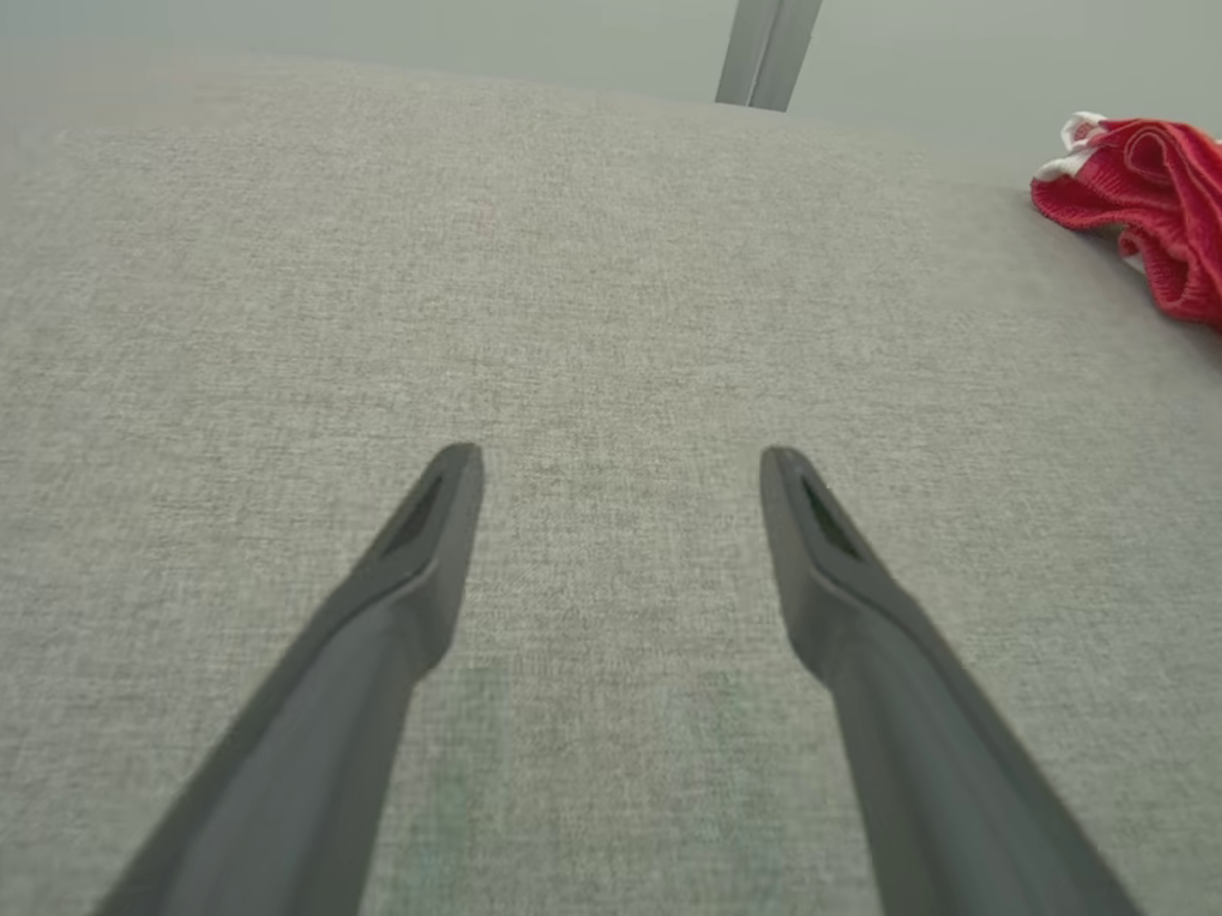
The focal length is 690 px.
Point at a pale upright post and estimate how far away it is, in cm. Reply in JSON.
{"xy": [775, 23], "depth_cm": 63.6}
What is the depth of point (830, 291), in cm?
23.9
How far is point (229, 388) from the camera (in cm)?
17.5
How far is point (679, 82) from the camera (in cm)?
66.7
